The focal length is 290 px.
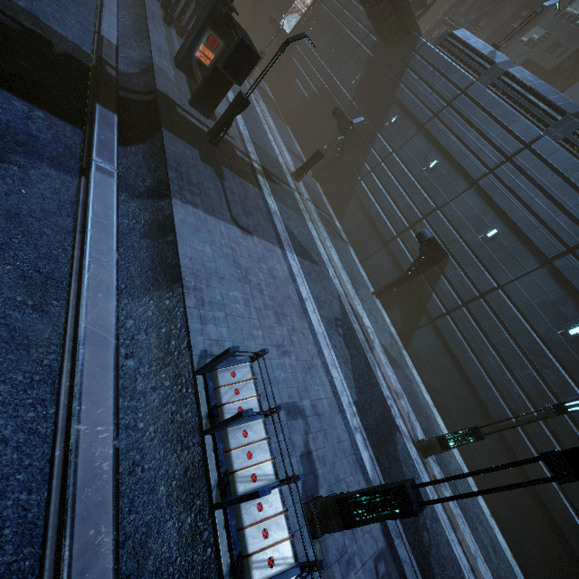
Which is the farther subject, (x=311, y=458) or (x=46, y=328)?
(x=311, y=458)

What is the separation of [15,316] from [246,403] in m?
4.61

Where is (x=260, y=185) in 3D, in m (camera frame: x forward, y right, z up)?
(14.92, -1.52, 5.39)

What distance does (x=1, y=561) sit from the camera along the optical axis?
381cm

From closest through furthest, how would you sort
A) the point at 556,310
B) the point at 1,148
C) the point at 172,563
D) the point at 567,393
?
1. the point at 172,563
2. the point at 1,148
3. the point at 567,393
4. the point at 556,310

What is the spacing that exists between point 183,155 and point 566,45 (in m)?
39.2

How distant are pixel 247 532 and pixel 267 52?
1787 inches

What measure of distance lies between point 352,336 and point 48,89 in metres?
14.0

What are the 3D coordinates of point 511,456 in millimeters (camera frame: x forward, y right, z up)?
(13641, 10465, -7865)

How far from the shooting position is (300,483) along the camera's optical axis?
662cm

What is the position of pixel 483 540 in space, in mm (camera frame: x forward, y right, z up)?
(11625, 7792, -10081)

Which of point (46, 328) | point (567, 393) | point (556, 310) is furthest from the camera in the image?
point (556, 310)

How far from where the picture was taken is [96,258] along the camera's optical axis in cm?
636

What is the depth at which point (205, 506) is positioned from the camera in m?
5.08

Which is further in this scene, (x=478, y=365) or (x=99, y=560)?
(x=478, y=365)

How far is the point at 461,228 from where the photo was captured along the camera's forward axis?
1712cm

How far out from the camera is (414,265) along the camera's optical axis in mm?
17094

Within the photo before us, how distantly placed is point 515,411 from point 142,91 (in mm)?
22182

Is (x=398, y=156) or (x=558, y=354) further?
(x=398, y=156)

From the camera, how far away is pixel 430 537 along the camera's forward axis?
910cm

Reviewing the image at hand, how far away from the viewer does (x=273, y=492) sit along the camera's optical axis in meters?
5.22

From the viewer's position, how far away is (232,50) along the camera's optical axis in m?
12.1

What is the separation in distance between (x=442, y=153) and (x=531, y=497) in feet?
62.6
